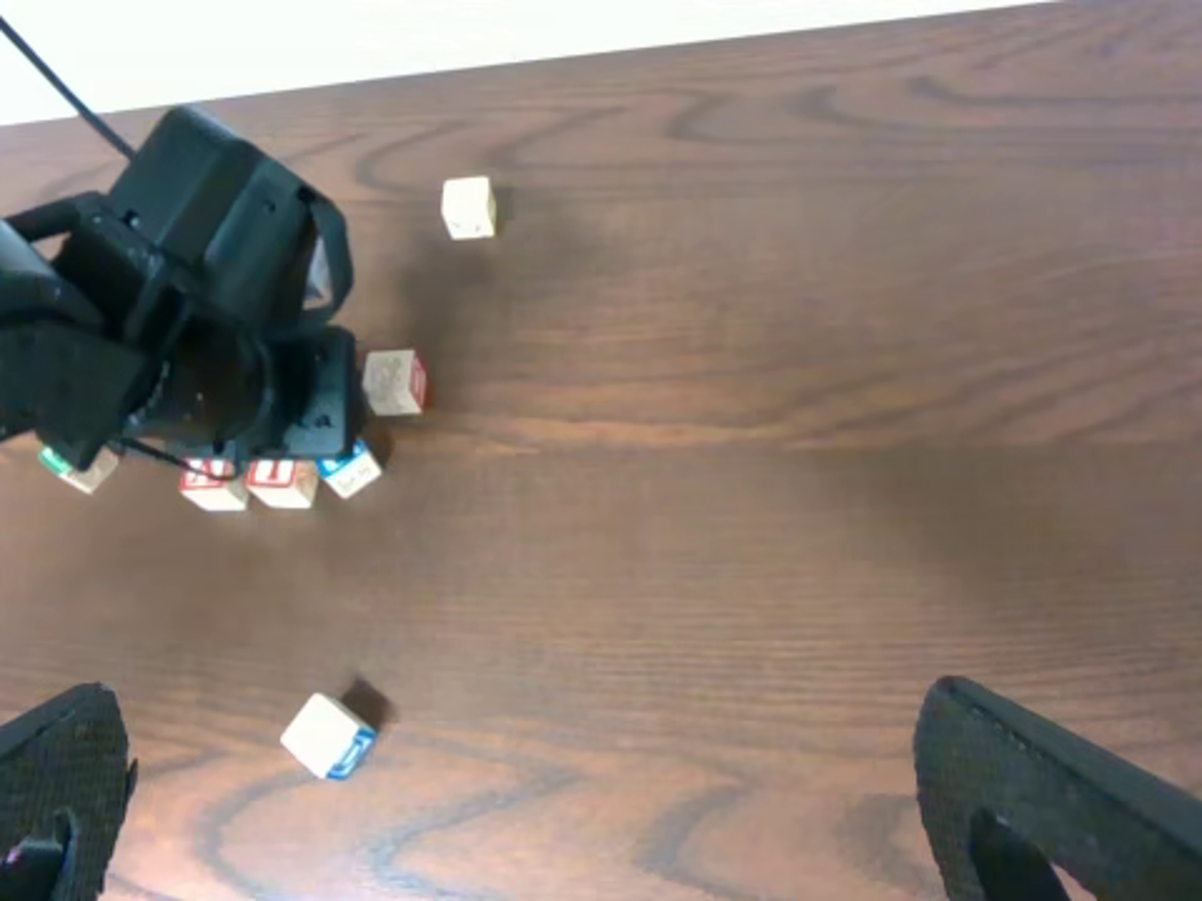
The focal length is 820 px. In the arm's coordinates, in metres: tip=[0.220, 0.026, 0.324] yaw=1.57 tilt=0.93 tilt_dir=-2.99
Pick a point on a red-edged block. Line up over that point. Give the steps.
Red-edged block: at (211, 491)
Where the gripper would land: (655, 845)
Offset right in the picture: about -0.247 m
Offset up in the picture: about 0.192 m
Picture right, in the arm's axes = (cos(yaw), sin(yaw)) = (cos(1.57), sin(1.57)) = (0.001, 1.000)
Picture up, in the arm's axes = (-sin(yaw), cos(yaw)) = (-1.000, 0.001)
Move = offset right * picture right + offset up * picture up = -0.247 * (0.001, 1.000) + 0.192 * (-1.000, 0.001) = (-0.192, -0.247) m
Target = tip + move = (0.220, 0.026) + (-0.192, -0.247) = (0.028, -0.221) m
Distance to move = sqrt((-0.192)^2 + (-0.247)^2) = 0.313 m
Lined up already (within 0.02 m)? 0.313 >= 0.02, so no
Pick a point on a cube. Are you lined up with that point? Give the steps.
Cube: at (284, 479)
Where the gripper would land: (655, 845)
Offset right in the picture: about -0.198 m
Offset up in the picture: about 0.194 m
Picture right, in the arm's axes = (cos(yaw), sin(yaw)) = (cos(1.57), sin(1.57)) = (0.001, 1.000)
Picture up, in the arm's axes = (-sin(yaw), cos(yaw)) = (-1.000, 0.001)
Move = offset right * picture right + offset up * picture up = -0.198 * (0.001, 1.000) + 0.194 * (-1.000, 0.001) = (-0.194, -0.198) m
Target = tip + move = (0.220, 0.026) + (-0.194, -0.198) = (0.026, -0.172) m
Distance to move = sqrt((-0.194)^2 + (-0.198)^2) = 0.277 m
Lined up (within 0.02 m)? 0.277 >= 0.02, so no
